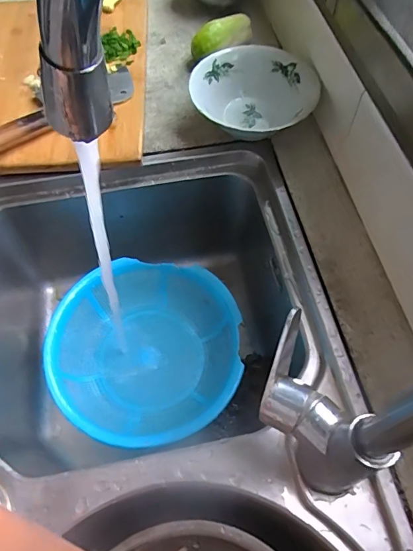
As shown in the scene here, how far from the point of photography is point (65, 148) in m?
0.540

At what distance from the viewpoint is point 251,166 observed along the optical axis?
56.1 cm

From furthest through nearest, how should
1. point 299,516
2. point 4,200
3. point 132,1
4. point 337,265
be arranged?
point 132,1 → point 4,200 → point 337,265 → point 299,516

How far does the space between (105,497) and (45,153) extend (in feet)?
1.360

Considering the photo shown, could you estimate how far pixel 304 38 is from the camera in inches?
25.36

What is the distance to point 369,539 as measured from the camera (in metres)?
0.351

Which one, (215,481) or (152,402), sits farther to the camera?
(152,402)

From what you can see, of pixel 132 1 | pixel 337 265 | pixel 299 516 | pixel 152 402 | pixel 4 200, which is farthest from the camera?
pixel 132 1

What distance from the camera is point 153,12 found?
0.736 meters

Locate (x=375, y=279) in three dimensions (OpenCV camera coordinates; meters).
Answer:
(0.190, 0.004, 0.464)

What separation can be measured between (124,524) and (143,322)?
0.294m

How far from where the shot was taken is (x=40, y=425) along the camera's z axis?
0.588m

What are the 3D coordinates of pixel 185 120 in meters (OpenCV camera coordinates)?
(-0.030, -0.224, 0.595)

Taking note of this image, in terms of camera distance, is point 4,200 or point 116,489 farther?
point 4,200

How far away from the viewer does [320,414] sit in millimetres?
318

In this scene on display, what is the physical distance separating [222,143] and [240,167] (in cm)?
4.2

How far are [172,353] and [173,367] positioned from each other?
2.4 cm

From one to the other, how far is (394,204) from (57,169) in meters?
0.433

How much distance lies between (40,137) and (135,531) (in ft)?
1.629

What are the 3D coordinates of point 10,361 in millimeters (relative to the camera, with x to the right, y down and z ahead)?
(-292, 129, 616)

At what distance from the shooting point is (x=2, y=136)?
52.0cm

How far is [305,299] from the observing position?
1.521 feet
